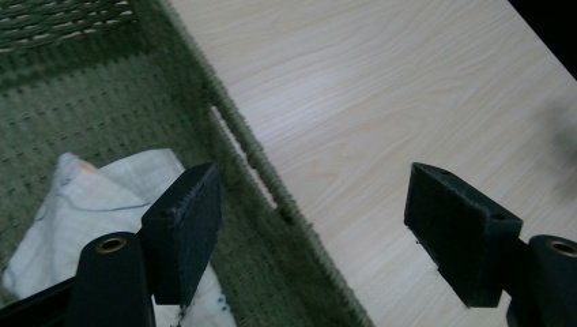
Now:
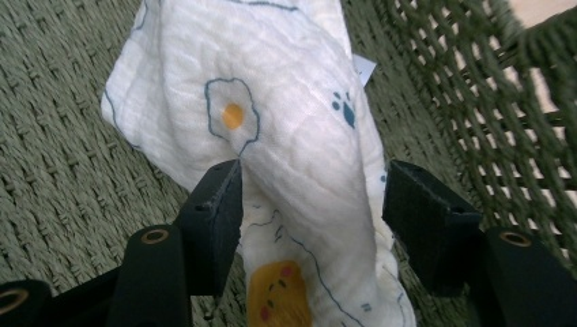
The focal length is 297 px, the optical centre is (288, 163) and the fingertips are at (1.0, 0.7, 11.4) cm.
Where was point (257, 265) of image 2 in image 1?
out of view
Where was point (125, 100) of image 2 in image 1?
[25, 272]
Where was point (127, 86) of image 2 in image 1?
[26, 262]
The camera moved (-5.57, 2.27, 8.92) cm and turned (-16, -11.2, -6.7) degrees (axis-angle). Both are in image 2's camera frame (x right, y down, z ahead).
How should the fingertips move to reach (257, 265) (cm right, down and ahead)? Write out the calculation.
In image 1: out of view, so can't triangulate
Depth ≈ 10.6 cm
Right of the camera = (x - centre x) · depth / focal length = (257 - 288) · 10.6 / 297 = -1.1 cm
Down from the camera = (y - centre y) · depth / focal length = (265 - 163) · 10.6 / 297 = 3.6 cm
From the fingertips = (right, down, depth) - fingertips = (-1.1, 3.6, 10.6) - (1.0, 0.7, 11.4) = (-2.1, 2.9, -0.8) cm
Between the fingers? no
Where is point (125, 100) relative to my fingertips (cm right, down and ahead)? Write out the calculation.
In image 1: (25, 272)
Lens distortion: small
Corrected for the turn = (25, 272) rotated by (16, 11.2, 6.7) degrees = (118, 154)
Shift in y = 154 - 100 = 54 px
Pixels from centre = 154 - 163 = -9 px
Depth = (focal length · move down - pixels from centre · move ahead) / shift = (297 · 2.27 - (-9) · 8.92) / 54 = (674.19 - (-80.28)) / 54 = 754.47 / 54 = 14.0 cm
Right of the camera = (x - centre x) · depth / focal length = (125 - 288) · 14.0 / 297 = -7.7 cm
Down from the camera = (y - centre y) · depth / focal length = (100 - 163) · 14.0 / 297 = -3.0 cm
From the fingertips = (right, down, depth) - fingertips = (-7.7, -3.0, 14.0) - (1.0, 0.7, 11.4) = (-8.7, -3.7, 2.6) cm
Between the fingers? no
